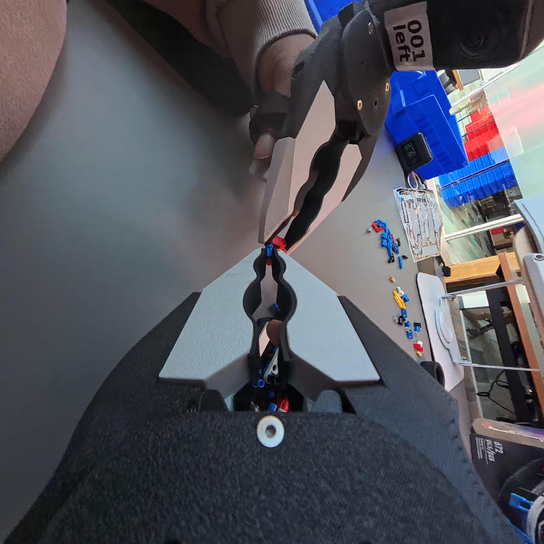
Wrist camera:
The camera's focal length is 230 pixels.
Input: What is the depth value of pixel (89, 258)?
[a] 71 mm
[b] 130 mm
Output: [b] 130 mm
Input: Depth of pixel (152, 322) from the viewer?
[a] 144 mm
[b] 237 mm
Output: [a] 144 mm
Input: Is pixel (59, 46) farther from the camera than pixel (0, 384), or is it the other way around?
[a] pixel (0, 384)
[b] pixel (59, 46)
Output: [b] pixel (59, 46)
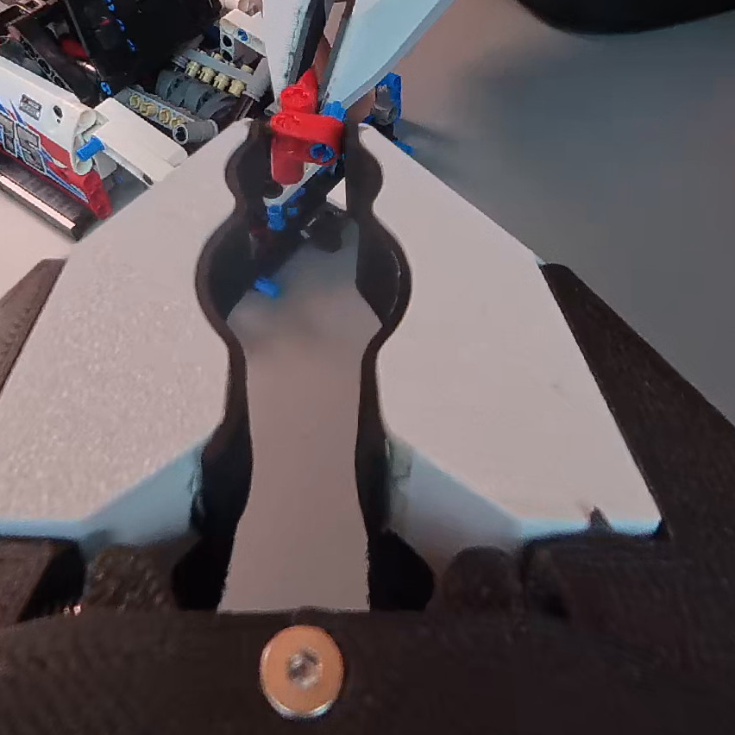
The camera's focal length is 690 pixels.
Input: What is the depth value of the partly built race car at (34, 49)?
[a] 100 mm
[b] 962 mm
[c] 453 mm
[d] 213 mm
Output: [d] 213 mm
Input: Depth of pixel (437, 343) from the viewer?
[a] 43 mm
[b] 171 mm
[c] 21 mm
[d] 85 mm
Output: [d] 85 mm
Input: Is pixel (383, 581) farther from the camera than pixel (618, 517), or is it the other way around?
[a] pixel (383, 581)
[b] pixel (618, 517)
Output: [a] pixel (383, 581)
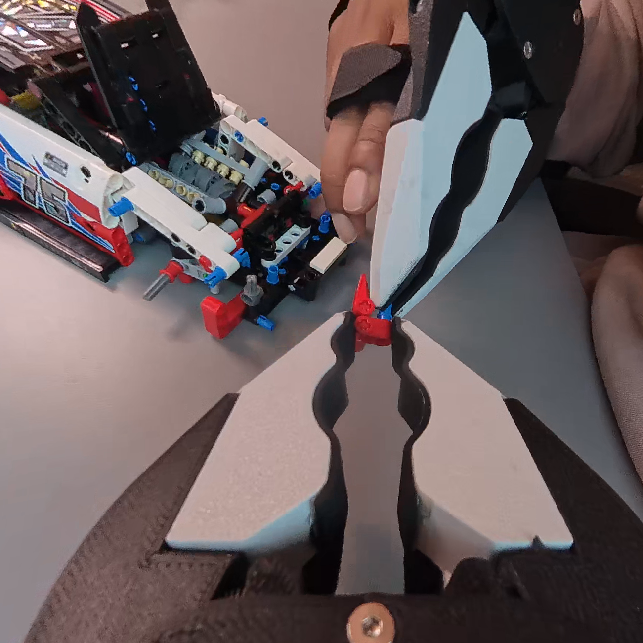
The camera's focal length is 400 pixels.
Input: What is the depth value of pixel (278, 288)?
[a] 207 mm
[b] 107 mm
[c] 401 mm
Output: [a] 207 mm
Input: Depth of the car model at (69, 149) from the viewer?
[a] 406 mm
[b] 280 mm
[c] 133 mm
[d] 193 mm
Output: [d] 193 mm
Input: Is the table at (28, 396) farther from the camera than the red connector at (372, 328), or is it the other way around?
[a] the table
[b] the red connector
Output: [a] the table
